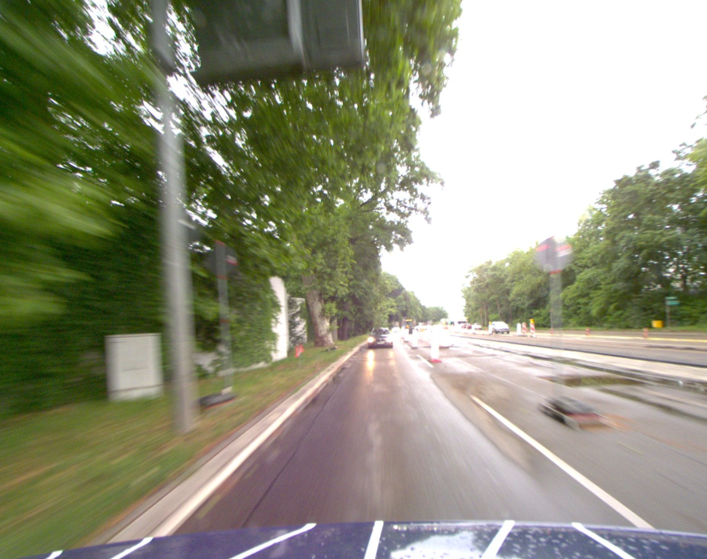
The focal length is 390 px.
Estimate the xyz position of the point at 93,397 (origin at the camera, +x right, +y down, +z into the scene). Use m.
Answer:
(-5.17, 2.38, 7.85)

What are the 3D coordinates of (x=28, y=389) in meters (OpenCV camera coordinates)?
(-5.70, 1.97, 7.04)

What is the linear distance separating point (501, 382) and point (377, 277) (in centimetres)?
3580

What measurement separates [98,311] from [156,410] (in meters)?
2.40

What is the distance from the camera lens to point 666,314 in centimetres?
3426

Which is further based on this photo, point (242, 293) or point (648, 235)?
point (648, 235)

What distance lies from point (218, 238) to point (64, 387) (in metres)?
4.85

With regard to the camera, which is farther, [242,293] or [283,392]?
[242,293]

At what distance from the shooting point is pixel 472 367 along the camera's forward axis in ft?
44.3

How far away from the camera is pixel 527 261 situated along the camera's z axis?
60.3 metres

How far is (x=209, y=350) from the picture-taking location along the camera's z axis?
13232 millimetres

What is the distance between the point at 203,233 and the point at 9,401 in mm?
5415

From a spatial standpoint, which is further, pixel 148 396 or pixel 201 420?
pixel 148 396

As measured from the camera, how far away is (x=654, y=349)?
15.4m

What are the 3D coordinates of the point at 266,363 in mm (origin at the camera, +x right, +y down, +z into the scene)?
(-3357, 3355, 15129)

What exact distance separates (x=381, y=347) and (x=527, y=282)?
133 feet

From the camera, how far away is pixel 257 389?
9323 millimetres

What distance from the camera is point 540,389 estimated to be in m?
8.63

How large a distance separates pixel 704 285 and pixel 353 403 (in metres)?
46.4

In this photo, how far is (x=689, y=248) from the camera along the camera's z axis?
96.5ft

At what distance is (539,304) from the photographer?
2737 inches

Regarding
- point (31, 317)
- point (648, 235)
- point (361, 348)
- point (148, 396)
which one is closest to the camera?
point (31, 317)

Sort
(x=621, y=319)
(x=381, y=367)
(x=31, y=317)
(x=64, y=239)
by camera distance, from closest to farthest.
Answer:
(x=64, y=239) < (x=31, y=317) < (x=381, y=367) < (x=621, y=319)
